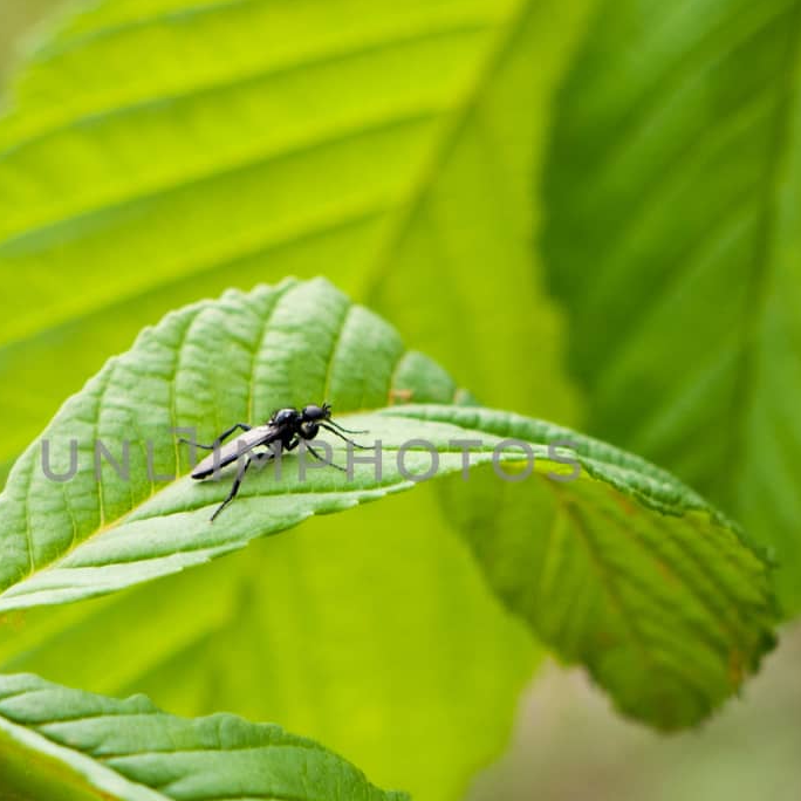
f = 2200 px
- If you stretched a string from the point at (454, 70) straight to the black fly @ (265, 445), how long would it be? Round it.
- ~4 cm.
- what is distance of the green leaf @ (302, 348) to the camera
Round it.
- ~13 cm.
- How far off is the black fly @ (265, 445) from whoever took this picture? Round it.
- ~13 cm.
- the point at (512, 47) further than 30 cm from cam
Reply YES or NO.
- NO.
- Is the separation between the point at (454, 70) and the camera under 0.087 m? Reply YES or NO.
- NO.
